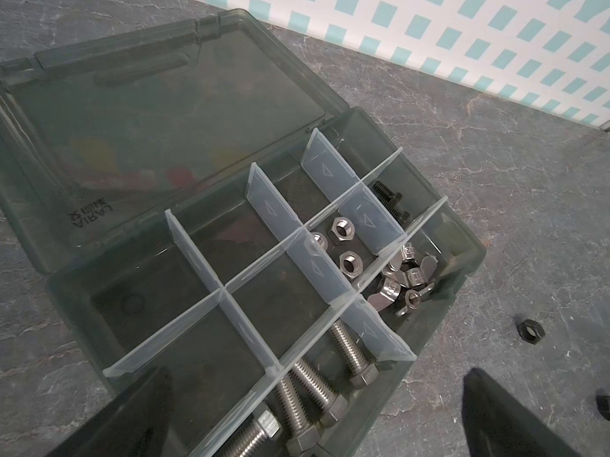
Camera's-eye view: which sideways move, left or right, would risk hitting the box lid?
Left.
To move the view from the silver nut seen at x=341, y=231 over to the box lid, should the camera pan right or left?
Left.
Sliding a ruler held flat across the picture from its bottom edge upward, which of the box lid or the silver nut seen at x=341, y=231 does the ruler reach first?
The silver nut.
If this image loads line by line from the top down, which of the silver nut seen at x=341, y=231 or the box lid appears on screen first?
The box lid.
